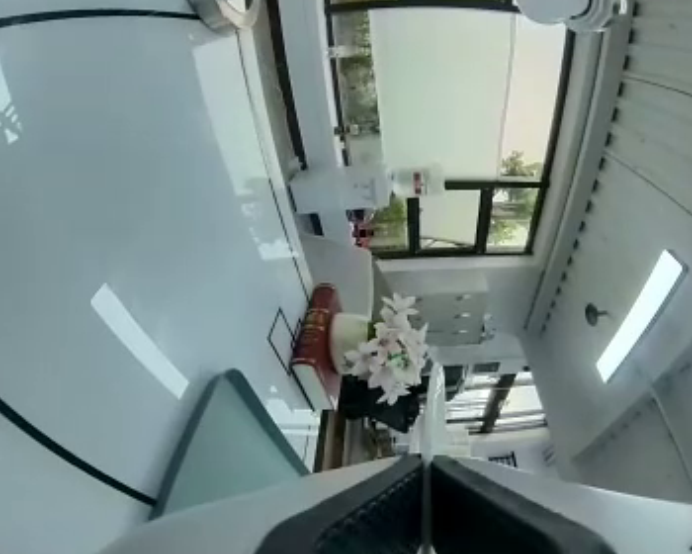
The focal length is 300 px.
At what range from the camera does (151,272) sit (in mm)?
247

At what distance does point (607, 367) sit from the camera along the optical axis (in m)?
1.63

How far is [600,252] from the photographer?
2.22m

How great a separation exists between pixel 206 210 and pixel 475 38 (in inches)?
117.10

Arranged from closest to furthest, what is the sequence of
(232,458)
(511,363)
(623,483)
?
(232,458)
(623,483)
(511,363)

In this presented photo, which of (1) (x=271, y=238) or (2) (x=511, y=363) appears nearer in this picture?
(1) (x=271, y=238)

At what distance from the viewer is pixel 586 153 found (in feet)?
6.99

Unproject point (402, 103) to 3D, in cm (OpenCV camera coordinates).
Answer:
(45.9, -163.6, 259.6)

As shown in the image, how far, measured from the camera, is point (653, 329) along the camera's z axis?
1.46 meters

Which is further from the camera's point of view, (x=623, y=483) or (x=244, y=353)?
(x=623, y=483)

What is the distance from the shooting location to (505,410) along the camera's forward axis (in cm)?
487.1

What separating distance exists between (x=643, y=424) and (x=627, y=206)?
1.89 meters

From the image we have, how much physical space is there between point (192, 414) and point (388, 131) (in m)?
2.99

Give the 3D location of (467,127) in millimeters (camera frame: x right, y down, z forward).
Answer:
(1113, -1496, 2608)

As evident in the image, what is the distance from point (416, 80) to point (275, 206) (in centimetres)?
266.4

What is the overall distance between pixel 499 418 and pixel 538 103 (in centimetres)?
540.9

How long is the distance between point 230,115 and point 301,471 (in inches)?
21.34

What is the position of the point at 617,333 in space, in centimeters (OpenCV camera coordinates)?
(193.5, 37.5, 154.4)

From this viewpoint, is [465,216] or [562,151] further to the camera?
[465,216]

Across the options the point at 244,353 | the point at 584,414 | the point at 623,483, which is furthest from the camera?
the point at 584,414

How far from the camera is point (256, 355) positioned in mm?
403

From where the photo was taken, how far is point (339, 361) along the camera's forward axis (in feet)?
1.86

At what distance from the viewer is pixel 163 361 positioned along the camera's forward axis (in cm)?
24.7
